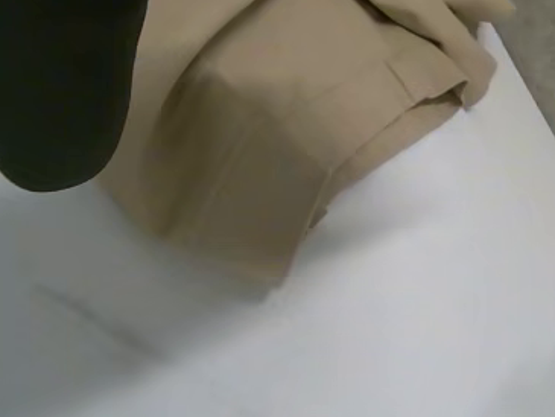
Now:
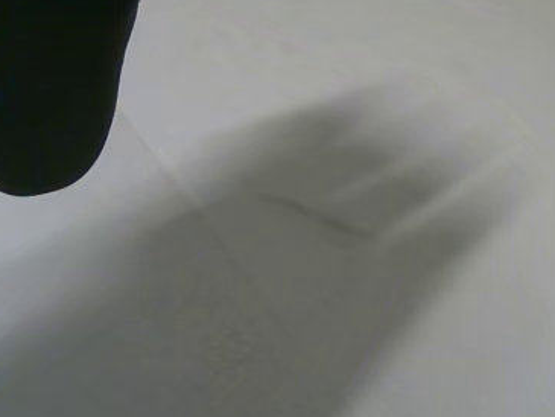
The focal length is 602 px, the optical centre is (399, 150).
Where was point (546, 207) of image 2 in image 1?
[410, 344]
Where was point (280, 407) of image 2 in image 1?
out of view
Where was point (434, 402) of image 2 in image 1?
out of view
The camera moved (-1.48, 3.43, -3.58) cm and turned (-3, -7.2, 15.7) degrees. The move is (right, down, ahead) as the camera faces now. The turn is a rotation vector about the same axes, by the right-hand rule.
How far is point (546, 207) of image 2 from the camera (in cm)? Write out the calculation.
Match in image 1: (410, 344)
Lens distortion: small
With the camera's turn undone = (410, 344) rotated by (3, 7.2, -15.7) degrees = (533, 292)
Parallax in y = 292 - 207 = 85 px
Pixels from centre = 292 - 150 = 142 px
Depth = (focal length * move down - pixels from centre * move ahead) / parallax = (602 * 3.43 - 142 * (-3.58)) / 85 = (2064.86 - (-508.36)) / 85 = 2573.22 / 85 = 30.3 cm
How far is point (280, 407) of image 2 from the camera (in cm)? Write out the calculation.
Match in image 1: out of view, so can't triangulate
Estimated depth ~ 16.5 cm
